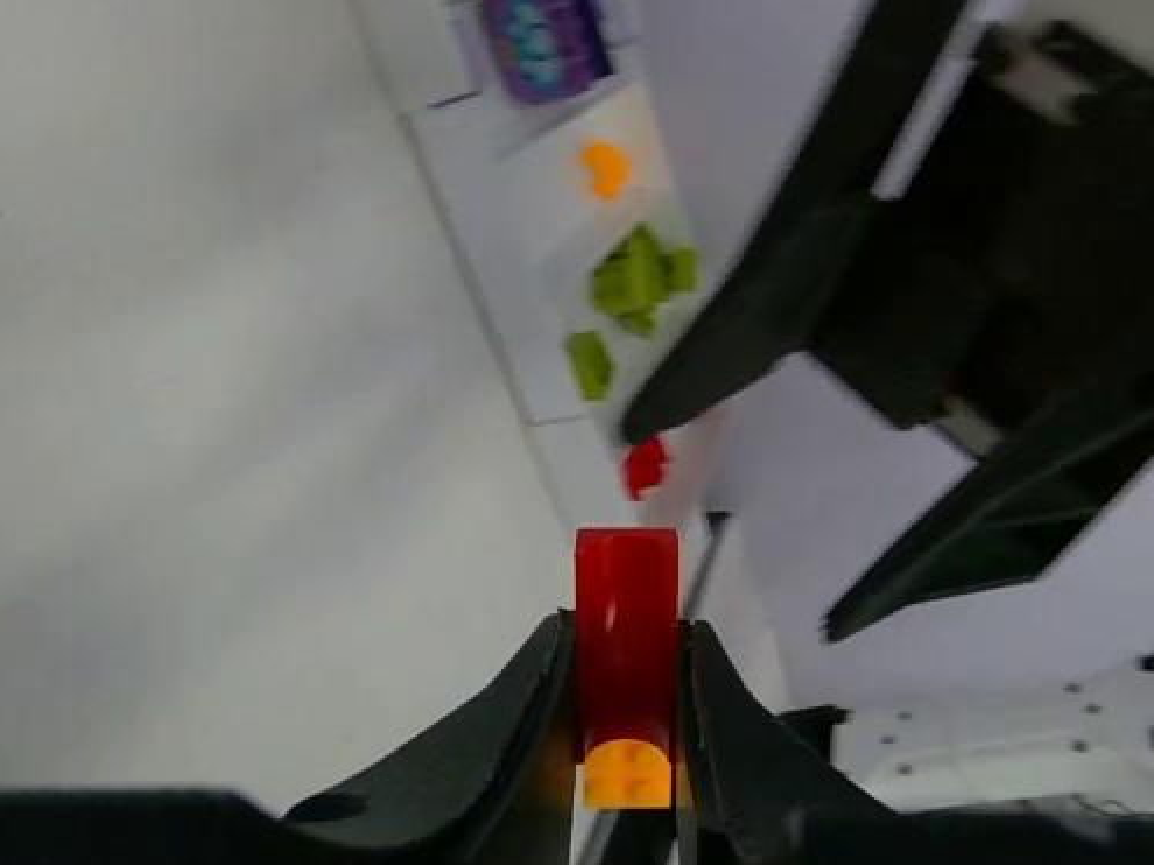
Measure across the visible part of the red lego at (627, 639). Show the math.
True size: about 4.3 cm
Endpoints: (627, 528), (627, 810)
Size in pixels = 810 - 528 = 282 px
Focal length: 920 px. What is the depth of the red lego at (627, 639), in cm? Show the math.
Distance from the camera = focal length * true size / size in pixels = 920 * 4.3 / 282 = 14.0 cm
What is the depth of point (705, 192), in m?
0.695
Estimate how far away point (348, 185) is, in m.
0.411
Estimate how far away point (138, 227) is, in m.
0.310
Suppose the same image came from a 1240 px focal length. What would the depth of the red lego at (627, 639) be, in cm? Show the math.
Distance from the camera = focal length * true size / size in pixels = 1240 * 4.3 / 282 = 18.9 cm
